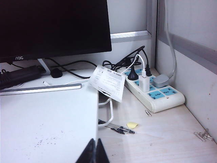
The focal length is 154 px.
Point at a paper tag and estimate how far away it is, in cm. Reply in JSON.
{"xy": [108, 83], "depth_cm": 45.4}
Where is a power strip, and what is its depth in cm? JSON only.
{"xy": [154, 92], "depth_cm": 42.9}
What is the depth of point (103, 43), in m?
0.437
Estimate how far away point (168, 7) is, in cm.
48.3
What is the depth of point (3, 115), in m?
0.352
